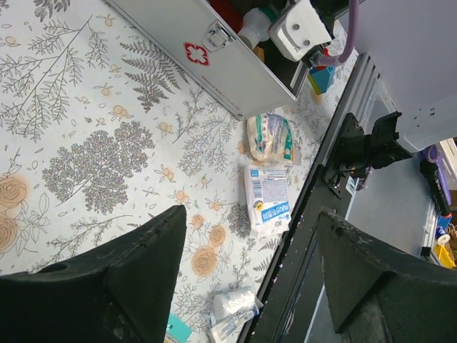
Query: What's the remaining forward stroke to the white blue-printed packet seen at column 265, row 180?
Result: Approx. 22.8 centimetres
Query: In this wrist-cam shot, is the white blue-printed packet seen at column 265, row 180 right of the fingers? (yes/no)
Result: Yes
